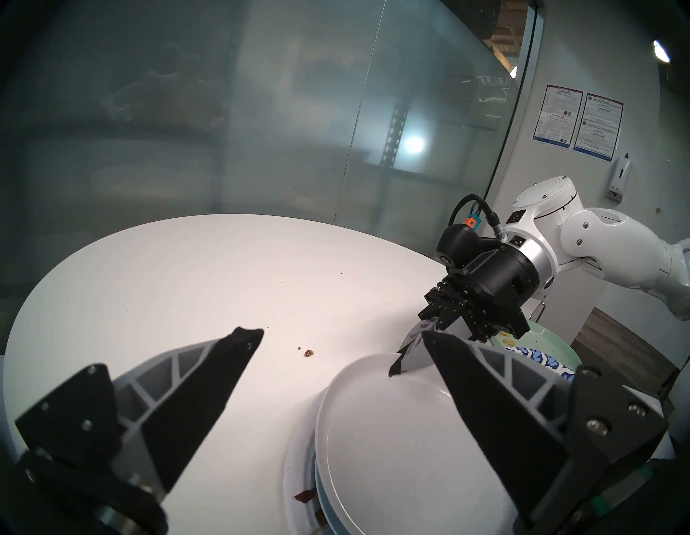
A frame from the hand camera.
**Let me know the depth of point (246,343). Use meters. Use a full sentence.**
The depth of point (246,343) is 0.099 m.

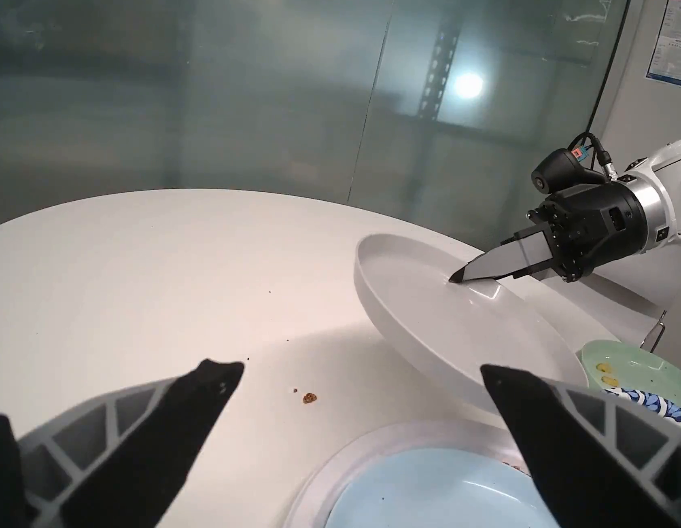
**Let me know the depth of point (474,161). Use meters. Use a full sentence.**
The depth of point (474,161) is 1.388 m.

